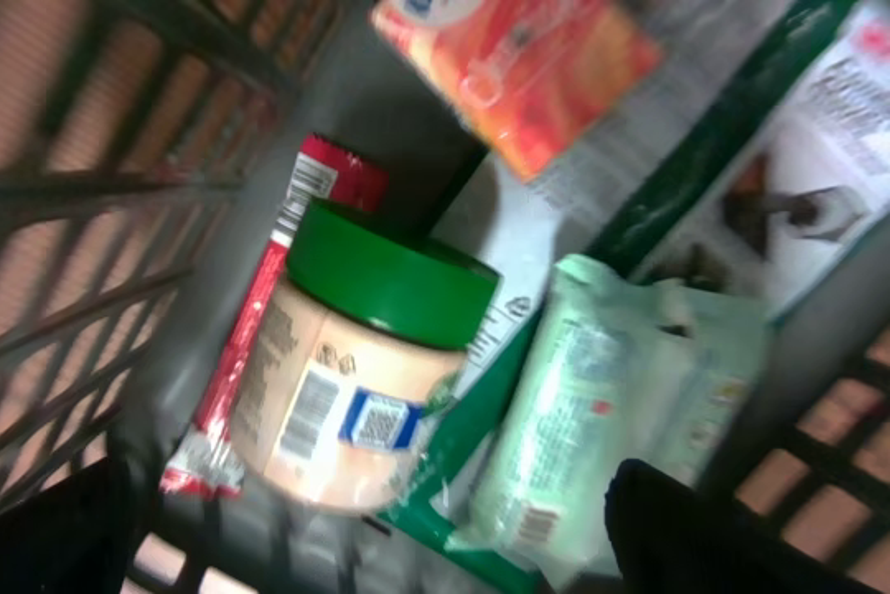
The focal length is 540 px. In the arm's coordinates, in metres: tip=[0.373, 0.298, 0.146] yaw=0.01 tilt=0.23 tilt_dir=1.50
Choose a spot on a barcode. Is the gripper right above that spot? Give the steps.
Barcode: at (320, 390)
Spot straight below the gripper: (360, 378)
Error right in the image: about -0.011 m
Error up in the image: about -0.004 m
Image right, in the arm's axes = (cos(yaw), sin(yaw)) = (cos(0.01), sin(0.01)) = (1.000, 0.010)
Image up, in the arm's axes = (-sin(yaw), cos(yaw)) = (-0.010, 1.000)
Move = error right * image right + error up * image up = -0.011 * (1.000, 0.010) + (-0.004) * (-0.010, 1.000) = (-0.011, -0.004) m
Goal = tip + move = (0.373, 0.298) + (-0.011, -0.004) = (0.362, 0.294) m
Distance to move = sqrt((-0.011)^2 + (-0.004)^2) = 0.012 m
Lined up (within 0.02 m)? 0.012 < 0.02, so yes
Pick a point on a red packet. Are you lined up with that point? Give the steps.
Red packet: at (335, 175)
Spot straight below the gripper: (360, 378)
Error right in the image: about -0.009 m
Error up in the image: about 0.054 m
Image right, in the arm's axes = (cos(yaw), sin(yaw)) = (cos(0.01), sin(0.01)) = (1.000, 0.010)
Image up, in the arm's axes = (-sin(yaw), cos(yaw)) = (-0.010, 1.000)
Move = error right * image right + error up * image up = -0.009 * (1.000, 0.010) + 0.054 * (-0.010, 1.000) = (-0.010, 0.054) m
Goal = tip + move = (0.373, 0.298) + (-0.010, 0.054) = (0.363, 0.352) m
Distance to move = sqrt((-0.010)^2 + 0.054^2) = 0.055 m
Lined up (within 0.02 m)? 0.055 >= 0.02, so no
